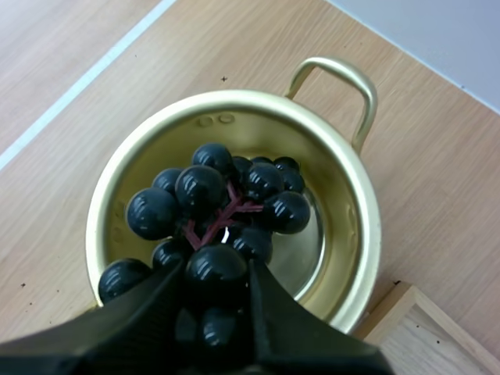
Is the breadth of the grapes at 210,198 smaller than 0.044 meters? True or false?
true
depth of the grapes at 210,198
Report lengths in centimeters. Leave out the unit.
12.4
